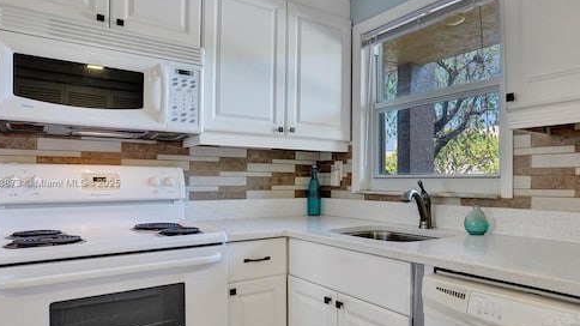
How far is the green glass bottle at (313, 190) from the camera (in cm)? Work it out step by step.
Edge pixels: (314, 165), (313, 216)
Real size: about 32.4 cm
Apparent size = sqrt((314 - 313)^2 + (216 - 165)^2) = 51 px
Focal length: about 400 px
Distance = focal length * real size / apparent size = 400 * 32.4 / 51 = 254.1 cm
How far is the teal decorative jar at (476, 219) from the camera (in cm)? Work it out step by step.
Edge pixels: (476, 206), (476, 235)
Real size: about 12.2 cm
Apparent size = 235 - 206 = 29 px
Distance = focal length * real size / apparent size = 400 * 12.2 / 29 = 168.3 cm
